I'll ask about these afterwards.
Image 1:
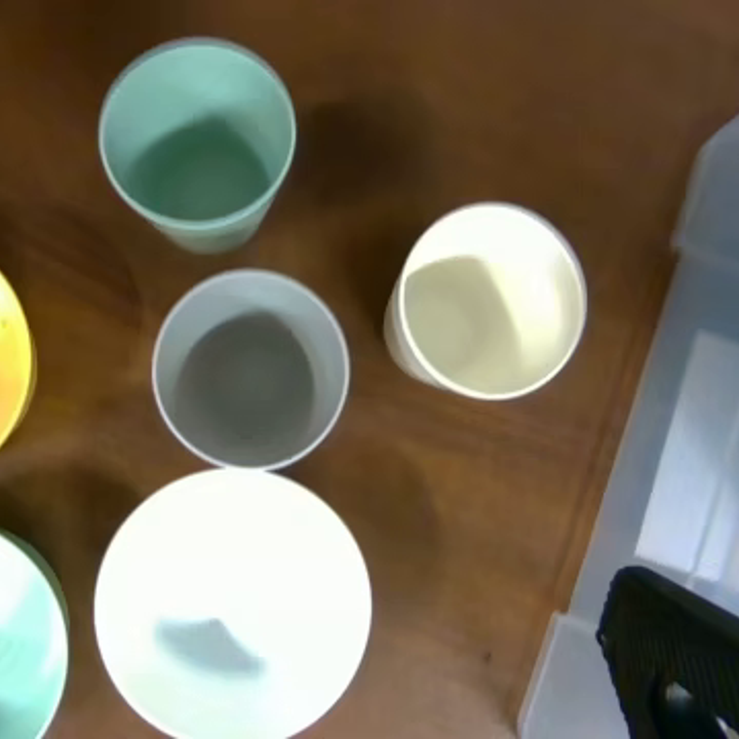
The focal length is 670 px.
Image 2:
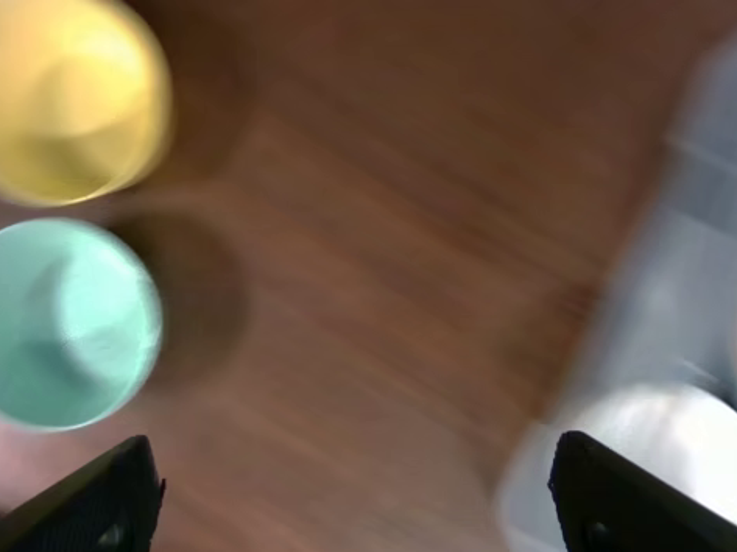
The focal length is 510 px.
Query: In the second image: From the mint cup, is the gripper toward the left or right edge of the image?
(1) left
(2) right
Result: (2)
